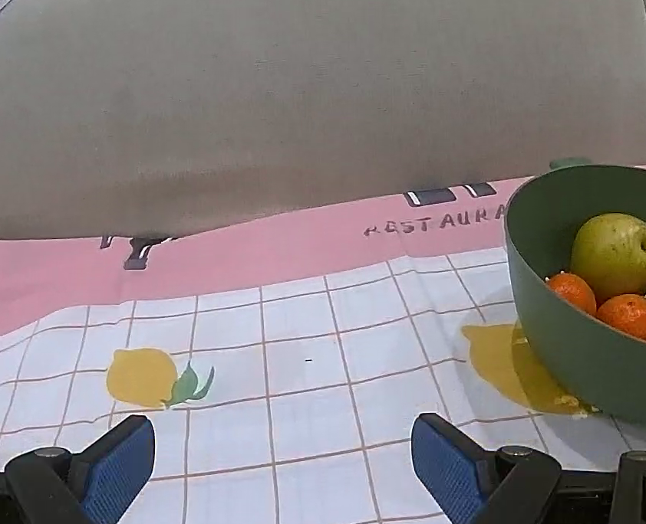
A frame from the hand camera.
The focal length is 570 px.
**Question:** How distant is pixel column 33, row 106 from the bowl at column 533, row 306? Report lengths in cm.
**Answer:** ~48.9 centimetres

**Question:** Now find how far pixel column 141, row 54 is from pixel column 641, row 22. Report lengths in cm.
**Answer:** Best guess: 52.8 centimetres.

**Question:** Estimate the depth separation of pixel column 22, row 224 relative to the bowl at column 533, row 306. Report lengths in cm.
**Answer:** About 24.9 centimetres.

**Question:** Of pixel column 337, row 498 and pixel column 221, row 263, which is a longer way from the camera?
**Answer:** I think pixel column 221, row 263.

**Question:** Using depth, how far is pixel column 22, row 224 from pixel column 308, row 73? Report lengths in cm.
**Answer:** I'd say 32.8 centimetres.

